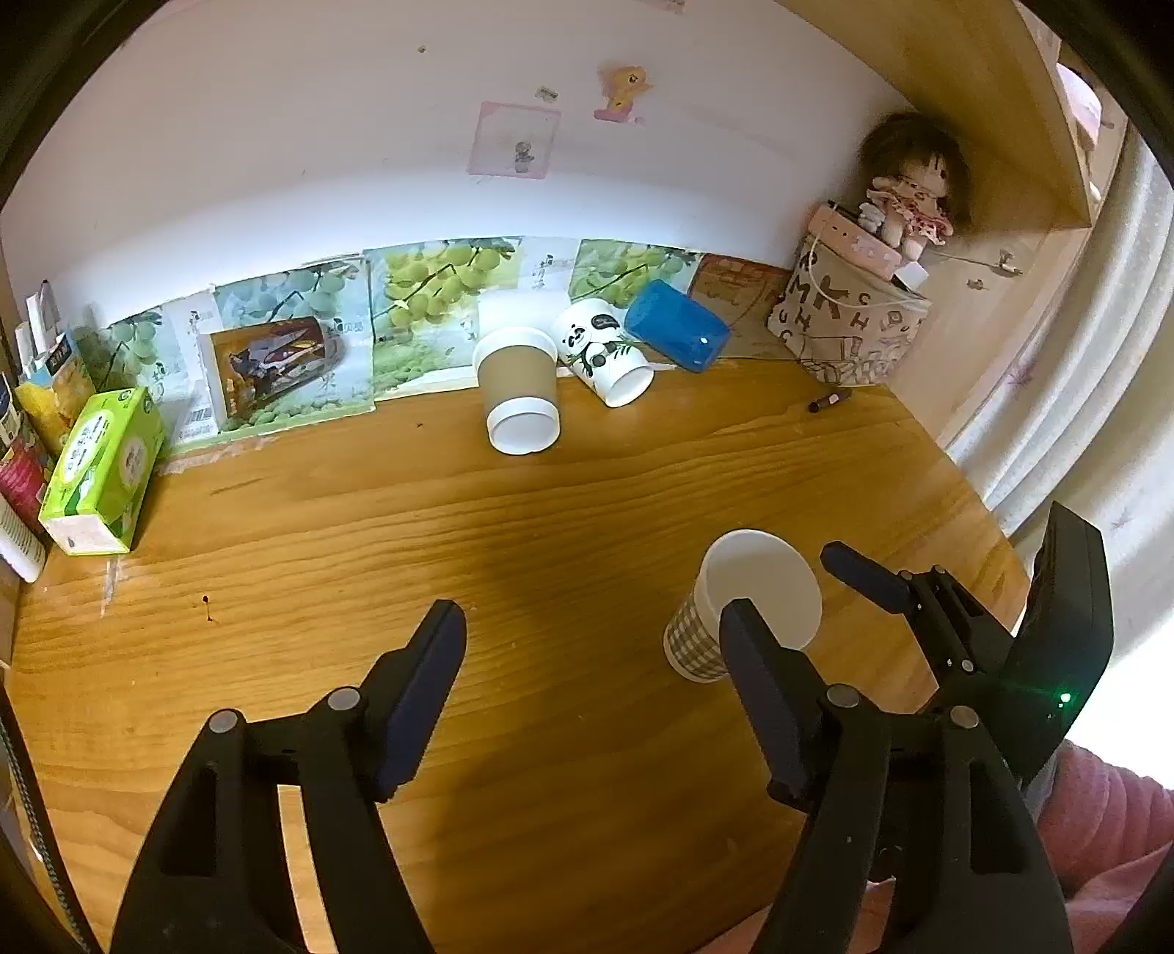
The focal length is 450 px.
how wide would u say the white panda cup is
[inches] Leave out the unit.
2.2

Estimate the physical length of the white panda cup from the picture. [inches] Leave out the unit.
4.0

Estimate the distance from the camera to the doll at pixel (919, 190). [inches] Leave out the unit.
14.1

